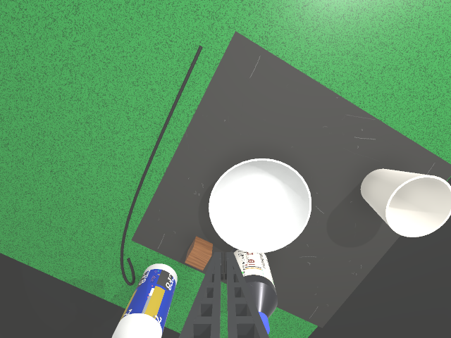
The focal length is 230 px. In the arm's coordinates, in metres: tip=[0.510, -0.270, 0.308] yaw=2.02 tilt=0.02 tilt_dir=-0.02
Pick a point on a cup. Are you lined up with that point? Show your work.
Cup: at (409, 202)
Where the gripper would land: (225, 163)
Gap right in the image ≈ 0.293 m
Gap up in the image ≈ -0.053 m
Image right, in the arm's axes = (cos(yaw), sin(yaw)) = (cos(2.02), sin(2.02)) = (-0.434, 0.901)
Image up, in the arm's axes = (-sin(yaw), cos(yaw)) = (-0.901, -0.434)
Move = gap right * image right + gap up * image up = 0.293 * (-0.434, 0.901) + (-0.053) * (-0.901, -0.434) = (-0.079, 0.287) m
Target = tip + move = (0.510, -0.270) + (-0.079, 0.287) = (0.431, 0.017) m
Length of the move = sqrt((-0.079)^2 + 0.287^2) = 0.298 m
Lined up (within 0.02 m)? 0.298 >= 0.02, so no
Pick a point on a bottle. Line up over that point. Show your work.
Bottle: at (258, 282)
Where the gripper would land: (225, 163)
Gap right in the image ≈ 0.048 m
Gap up in the image ≈ -0.147 m
Image right, in the arm's axes = (cos(yaw), sin(yaw)) = (cos(2.02), sin(2.02)) = (-0.434, 0.901)
Image up, in the arm's axes = (-sin(yaw), cos(yaw)) = (-0.901, -0.434)
Move = gap right * image right + gap up * image up = 0.048 * (-0.434, 0.901) + (-0.147) * (-0.901, -0.434) = (0.112, 0.107) m
Target = tip + move = (0.510, -0.270) + (0.112, 0.107) = (0.622, -0.163) m
Length of the move = sqrt(0.112^2 + 0.107^2) = 0.155 m
Lined up before moving (within 0.02 m)? 0.155 >= 0.02, so no
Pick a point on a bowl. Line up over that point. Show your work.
Bowl: at (260, 205)
Where the gripper would land: (225, 163)
Gap right in the image ≈ 0.060 m
Gap up in the image ≈ -0.073 m
Image right, in the arm's axes = (cos(yaw), sin(yaw)) = (cos(2.02), sin(2.02)) = (-0.434, 0.901)
Image up, in the arm's axes = (-sin(yaw), cos(yaw)) = (-0.901, -0.434)
Move = gap right * image right + gap up * image up = 0.060 * (-0.434, 0.901) + (-0.073) * (-0.901, -0.434) = (0.040, 0.086) m
Target = tip + move = (0.510, -0.270) + (0.040, 0.086) = (0.550, -0.184) m
Length of the move = sqrt(0.040^2 + 0.086^2) = 0.095 m
Lined up before moving (within 0.02 m)? 0.095 >= 0.02, so no
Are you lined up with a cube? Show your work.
Cube: at (199, 253)
Where the gripper would land: (225, 163)
Gap right in the image ≈ -0.044 m
Gap up in the image ≈ -0.149 m
Image right, in the arm's axes = (cos(yaw), sin(yaw)) = (cos(2.02), sin(2.02)) = (-0.434, 0.901)
Image up, in the arm's axes = (-sin(yaw), cos(yaw)) = (-0.901, -0.434)
Move = gap right * image right + gap up * image up = -0.044 * (-0.434, 0.901) + (-0.149) * (-0.901, -0.434) = (0.153, 0.025) m
Target = tip + move = (0.510, -0.270) + (0.153, 0.025) = (0.663, -0.245) m
Length of the move = sqrt(0.153^2 + 0.025^2) = 0.155 m
Lined up (within 0.02 m)? 0.155 >= 0.02, so no
